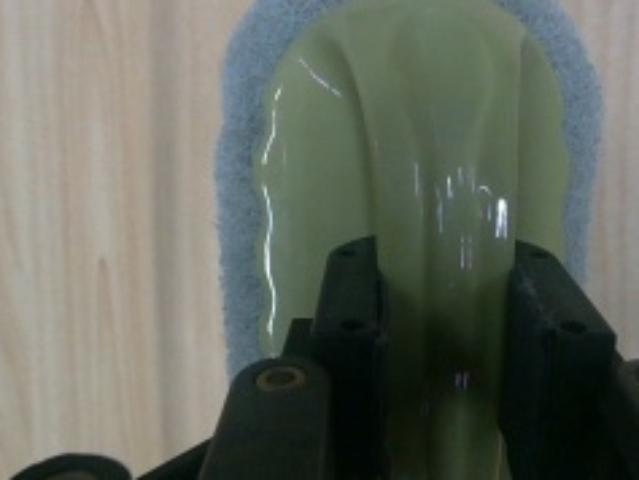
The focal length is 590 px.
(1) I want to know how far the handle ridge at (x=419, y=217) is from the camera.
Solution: 91 millimeters from the camera.
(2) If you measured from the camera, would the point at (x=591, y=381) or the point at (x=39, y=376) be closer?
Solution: That would be the point at (x=591, y=381).
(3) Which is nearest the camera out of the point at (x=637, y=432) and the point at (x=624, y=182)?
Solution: Should be the point at (x=637, y=432).
